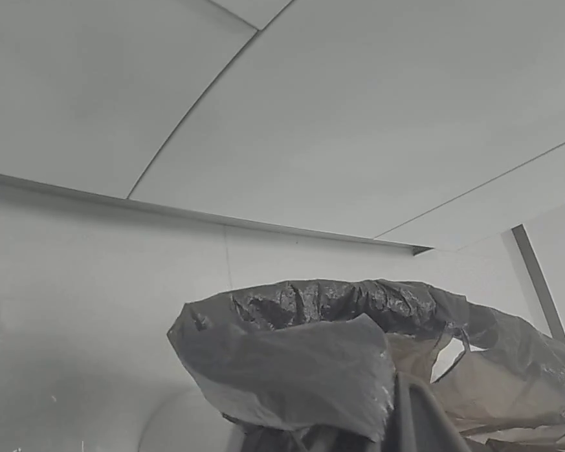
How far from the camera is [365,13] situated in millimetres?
171

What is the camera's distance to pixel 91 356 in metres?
0.355

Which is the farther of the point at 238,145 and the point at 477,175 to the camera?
the point at 477,175

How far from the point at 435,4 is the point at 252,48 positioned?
11.5cm

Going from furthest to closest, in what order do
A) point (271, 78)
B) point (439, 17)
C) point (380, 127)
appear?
1. point (380, 127)
2. point (271, 78)
3. point (439, 17)

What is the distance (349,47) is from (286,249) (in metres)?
0.444

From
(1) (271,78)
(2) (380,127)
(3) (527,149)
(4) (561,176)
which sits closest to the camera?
(1) (271,78)

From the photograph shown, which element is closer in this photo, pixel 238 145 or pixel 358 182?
pixel 238 145

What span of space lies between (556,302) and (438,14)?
2.301 meters

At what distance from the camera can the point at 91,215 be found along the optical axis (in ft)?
1.366

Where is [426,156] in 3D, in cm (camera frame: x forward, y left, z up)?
(34.0, -15.6, 7.7)

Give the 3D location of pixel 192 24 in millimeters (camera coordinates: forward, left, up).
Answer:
(172, 55, 108)

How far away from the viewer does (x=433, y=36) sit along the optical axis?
18.7 cm

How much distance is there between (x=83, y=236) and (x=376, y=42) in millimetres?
388

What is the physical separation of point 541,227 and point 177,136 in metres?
2.281

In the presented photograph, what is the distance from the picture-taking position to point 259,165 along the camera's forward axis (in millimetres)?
318

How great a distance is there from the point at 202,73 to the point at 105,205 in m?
0.296

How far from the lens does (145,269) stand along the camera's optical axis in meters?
0.438

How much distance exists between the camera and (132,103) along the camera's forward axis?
22.2cm

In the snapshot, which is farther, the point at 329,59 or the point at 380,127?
the point at 380,127

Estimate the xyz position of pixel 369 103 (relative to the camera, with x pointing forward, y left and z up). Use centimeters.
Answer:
(25.0, -6.6, 9.7)

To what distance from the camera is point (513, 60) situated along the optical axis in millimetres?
204

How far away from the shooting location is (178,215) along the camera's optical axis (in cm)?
49.6
